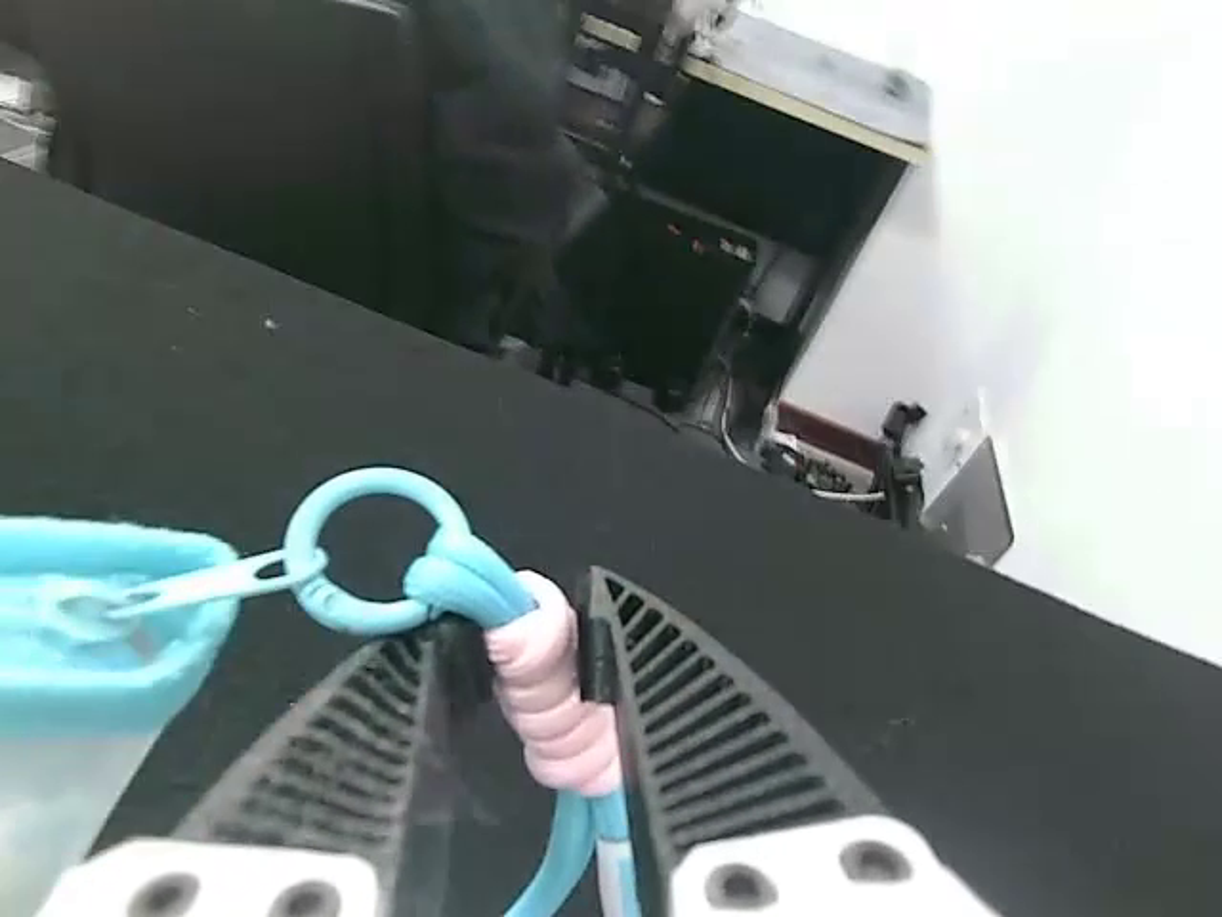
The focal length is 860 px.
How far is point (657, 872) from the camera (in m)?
0.079
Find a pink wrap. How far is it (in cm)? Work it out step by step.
Pixel: (550, 713)
Edge pixels: (521, 620), (591, 796)
Span in the image = sqrt((591 - 521)**2 + (796 - 620)**2) = 189 px
True span ~ 2.9 cm
Depth = focal length * true span / span in the image = 860 * 2.9 / 189 = 13.2 cm
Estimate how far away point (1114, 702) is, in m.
0.425
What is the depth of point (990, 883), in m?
0.335
